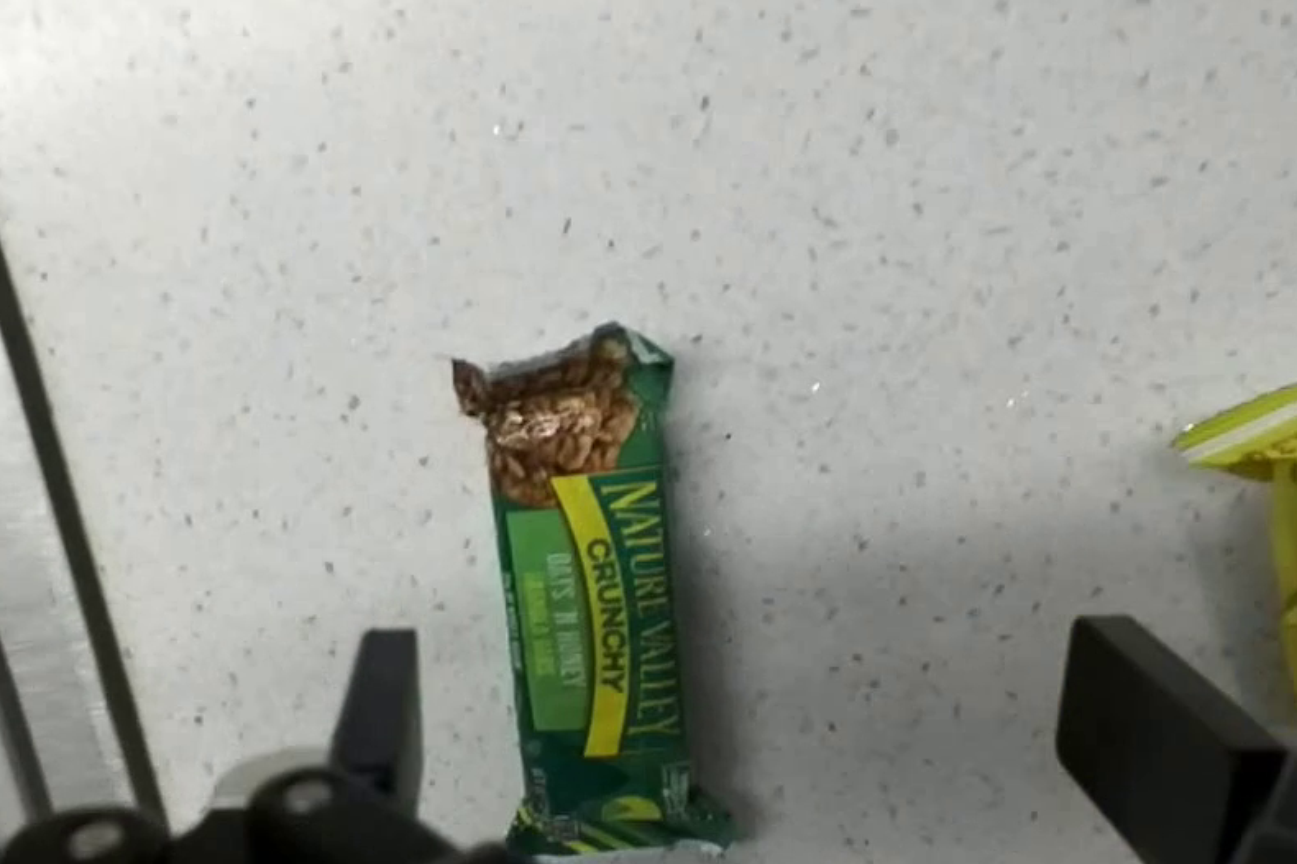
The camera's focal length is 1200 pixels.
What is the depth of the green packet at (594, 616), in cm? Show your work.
Physical size ≈ 11.9 cm
Opposite edges: (563, 348), (622, 849)
Size in the image = √((622 - 563)² + (849 - 348)²) = 504 px
Distance = focal length × physical size / size in the image = 1200 × 11.9 / 504 = 28.3 cm
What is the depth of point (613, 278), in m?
0.277
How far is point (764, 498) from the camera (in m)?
0.286
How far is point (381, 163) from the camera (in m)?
0.275
